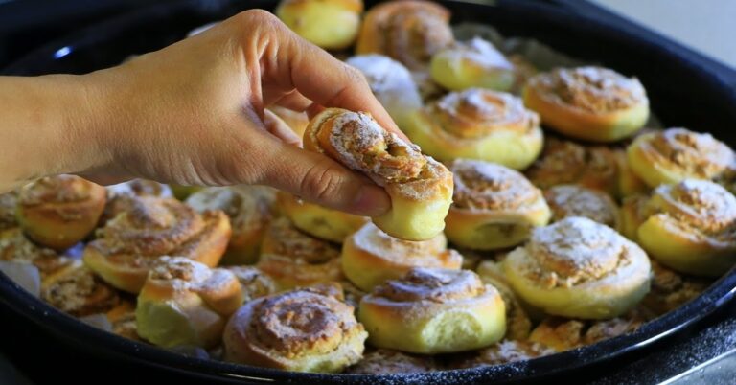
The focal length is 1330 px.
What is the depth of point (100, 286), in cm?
59.8
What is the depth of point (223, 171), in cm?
48.8
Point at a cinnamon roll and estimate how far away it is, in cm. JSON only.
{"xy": [386, 169], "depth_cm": 49.4}
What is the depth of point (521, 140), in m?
0.677
